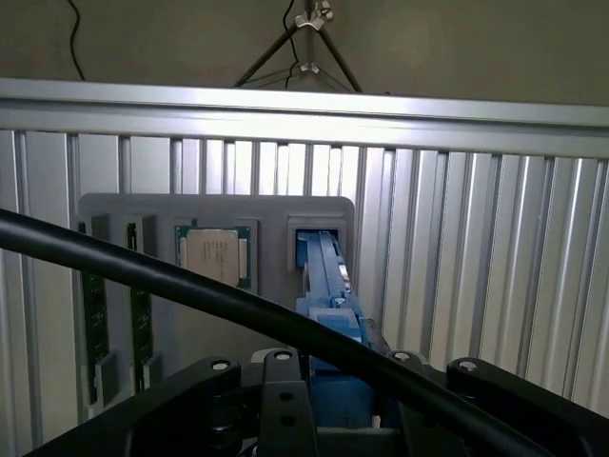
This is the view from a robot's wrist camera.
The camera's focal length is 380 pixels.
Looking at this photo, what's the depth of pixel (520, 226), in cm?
About 28.8 cm from the camera.
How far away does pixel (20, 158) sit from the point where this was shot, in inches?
About 11.1 in.
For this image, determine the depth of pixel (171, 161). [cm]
28.2 cm from the camera.
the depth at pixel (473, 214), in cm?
Approximately 28.7 cm.
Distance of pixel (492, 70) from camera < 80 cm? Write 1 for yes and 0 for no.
0
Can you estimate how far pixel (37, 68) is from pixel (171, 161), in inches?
Approximately 44.7 in.
